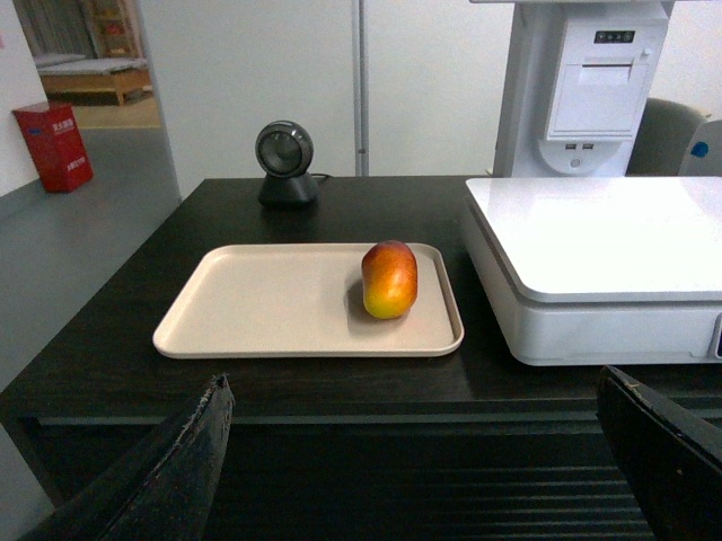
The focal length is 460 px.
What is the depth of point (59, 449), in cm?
40.3
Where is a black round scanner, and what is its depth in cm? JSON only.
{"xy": [284, 162], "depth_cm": 72.7}
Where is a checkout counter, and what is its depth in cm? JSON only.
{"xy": [337, 390], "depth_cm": 39.3}
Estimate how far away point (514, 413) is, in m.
0.381
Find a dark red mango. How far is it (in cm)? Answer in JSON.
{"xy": [388, 280], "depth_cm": 45.1}
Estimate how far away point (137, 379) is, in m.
0.407
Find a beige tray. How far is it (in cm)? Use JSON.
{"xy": [260, 304], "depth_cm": 50.0}
